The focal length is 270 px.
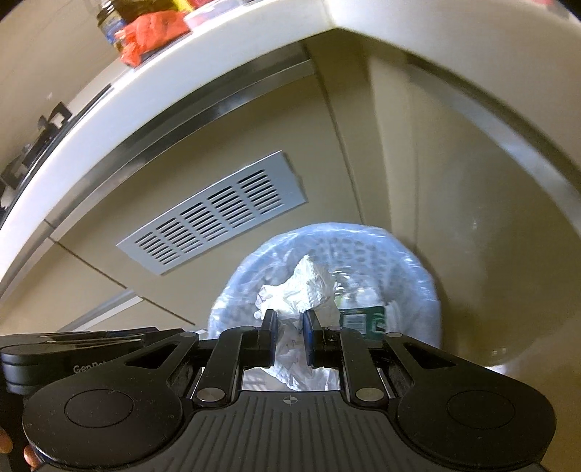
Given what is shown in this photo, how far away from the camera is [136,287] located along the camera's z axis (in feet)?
1.209

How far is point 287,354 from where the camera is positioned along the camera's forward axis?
0.135 m

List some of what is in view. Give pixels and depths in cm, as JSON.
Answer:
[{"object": "lined trash basket", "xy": [406, 254], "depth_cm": 26.5}, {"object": "vent grille", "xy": [214, 225], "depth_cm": 32.2}]

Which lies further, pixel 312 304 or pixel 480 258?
pixel 480 258

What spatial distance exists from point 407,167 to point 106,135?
0.916 ft

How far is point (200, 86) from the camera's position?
173 mm

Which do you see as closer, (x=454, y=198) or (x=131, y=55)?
(x=454, y=198)

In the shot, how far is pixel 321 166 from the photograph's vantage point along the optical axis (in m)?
0.295

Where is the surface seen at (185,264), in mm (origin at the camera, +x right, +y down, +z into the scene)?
(-144, 18, 359)

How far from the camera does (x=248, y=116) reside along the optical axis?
22.6 centimetres

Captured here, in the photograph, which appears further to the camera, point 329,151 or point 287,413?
point 329,151

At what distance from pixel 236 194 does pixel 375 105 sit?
0.178 metres

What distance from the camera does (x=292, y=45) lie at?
0.179 metres

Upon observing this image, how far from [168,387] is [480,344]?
0.274 meters

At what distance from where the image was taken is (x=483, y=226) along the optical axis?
15.1cm

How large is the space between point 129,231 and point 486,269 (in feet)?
1.196

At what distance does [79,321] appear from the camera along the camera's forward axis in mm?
396

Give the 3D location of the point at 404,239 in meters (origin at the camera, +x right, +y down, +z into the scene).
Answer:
(0.166, -0.018, 0.366)
